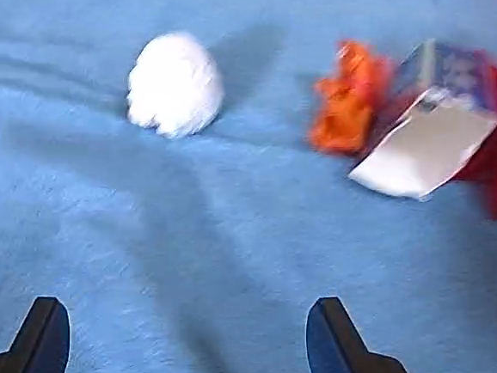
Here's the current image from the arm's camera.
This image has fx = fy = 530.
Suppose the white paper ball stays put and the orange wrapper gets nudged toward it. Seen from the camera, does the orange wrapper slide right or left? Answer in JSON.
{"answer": "left"}
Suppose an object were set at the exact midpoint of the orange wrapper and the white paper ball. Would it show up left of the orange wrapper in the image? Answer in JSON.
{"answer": "yes"}
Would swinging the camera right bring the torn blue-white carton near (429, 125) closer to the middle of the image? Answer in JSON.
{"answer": "yes"}
